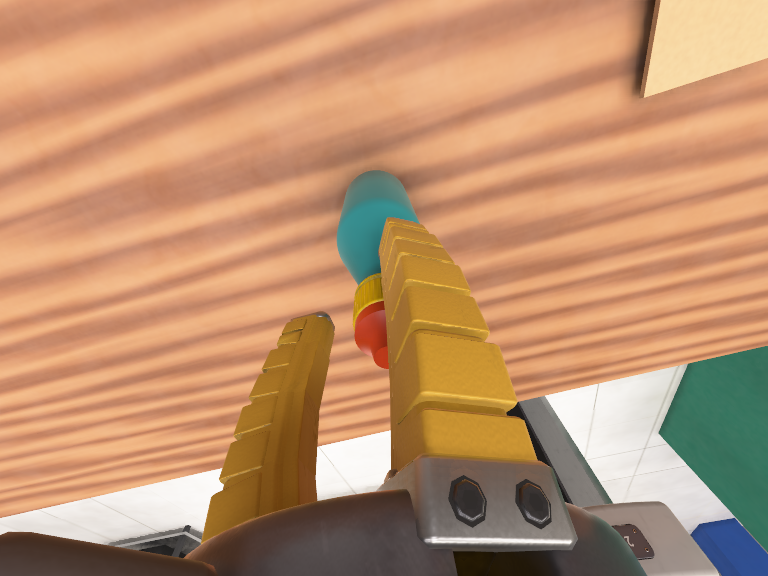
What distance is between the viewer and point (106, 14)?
0.18m

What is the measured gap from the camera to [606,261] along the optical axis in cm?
30.1

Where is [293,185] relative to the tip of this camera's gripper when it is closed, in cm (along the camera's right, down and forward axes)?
(-7.7, -10.1, 10.2)

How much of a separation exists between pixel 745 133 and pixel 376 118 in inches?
12.59

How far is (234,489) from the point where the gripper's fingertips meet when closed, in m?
0.09

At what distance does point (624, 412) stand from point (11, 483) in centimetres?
265.8

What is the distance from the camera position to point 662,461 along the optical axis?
224.4 centimetres

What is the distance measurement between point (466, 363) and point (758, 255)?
48.1cm

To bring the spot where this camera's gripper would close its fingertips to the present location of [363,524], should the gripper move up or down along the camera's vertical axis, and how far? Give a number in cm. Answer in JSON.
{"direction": "down", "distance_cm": 1.6}

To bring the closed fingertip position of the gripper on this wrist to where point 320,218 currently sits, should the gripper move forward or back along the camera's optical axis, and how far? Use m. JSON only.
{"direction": "forward", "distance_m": 0.118}

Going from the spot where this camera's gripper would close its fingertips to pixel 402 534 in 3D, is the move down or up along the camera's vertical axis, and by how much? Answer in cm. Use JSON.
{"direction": "down", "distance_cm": 1.6}

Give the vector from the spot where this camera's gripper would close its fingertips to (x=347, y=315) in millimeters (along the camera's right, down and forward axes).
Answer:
(-40, 20, 179)

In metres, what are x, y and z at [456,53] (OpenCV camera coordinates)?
(0.052, -0.170, 0.201)

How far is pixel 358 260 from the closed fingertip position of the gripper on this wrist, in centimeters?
2.8

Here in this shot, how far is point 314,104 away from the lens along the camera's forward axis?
0.21m

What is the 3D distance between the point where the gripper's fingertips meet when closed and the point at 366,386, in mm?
277

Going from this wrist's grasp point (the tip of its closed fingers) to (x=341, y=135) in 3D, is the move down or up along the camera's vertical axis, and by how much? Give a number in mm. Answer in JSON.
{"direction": "up", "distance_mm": 135}

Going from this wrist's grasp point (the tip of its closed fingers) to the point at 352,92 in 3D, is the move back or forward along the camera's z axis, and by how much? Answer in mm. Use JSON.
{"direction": "forward", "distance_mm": 69}

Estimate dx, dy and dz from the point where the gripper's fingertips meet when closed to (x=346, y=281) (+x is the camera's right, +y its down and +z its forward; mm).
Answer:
(-38, -18, 155)

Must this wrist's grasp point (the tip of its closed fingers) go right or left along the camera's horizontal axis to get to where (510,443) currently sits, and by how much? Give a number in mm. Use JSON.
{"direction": "right", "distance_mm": 20}
